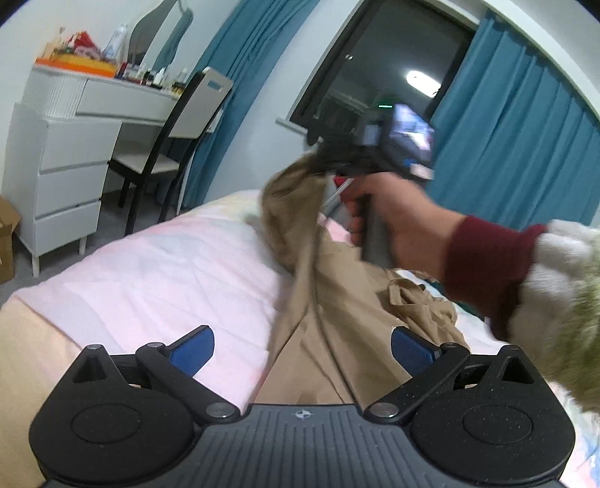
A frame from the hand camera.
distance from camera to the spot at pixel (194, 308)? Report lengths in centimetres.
22.5 centimetres.
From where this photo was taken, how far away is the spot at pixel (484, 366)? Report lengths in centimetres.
7.5 centimetres.
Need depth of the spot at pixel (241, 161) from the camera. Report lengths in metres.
1.771 metres.
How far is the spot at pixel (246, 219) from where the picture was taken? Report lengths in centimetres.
42.7 centimetres.
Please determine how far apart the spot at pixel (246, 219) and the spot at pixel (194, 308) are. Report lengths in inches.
8.9 inches.
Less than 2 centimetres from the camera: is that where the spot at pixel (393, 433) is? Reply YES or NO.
NO.
